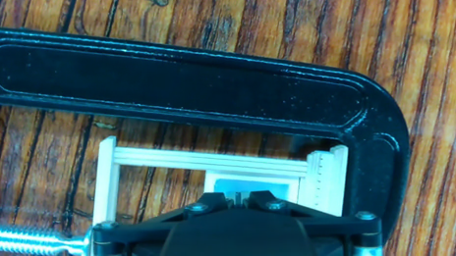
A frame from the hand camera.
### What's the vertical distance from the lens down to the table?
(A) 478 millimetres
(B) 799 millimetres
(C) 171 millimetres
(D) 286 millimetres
D

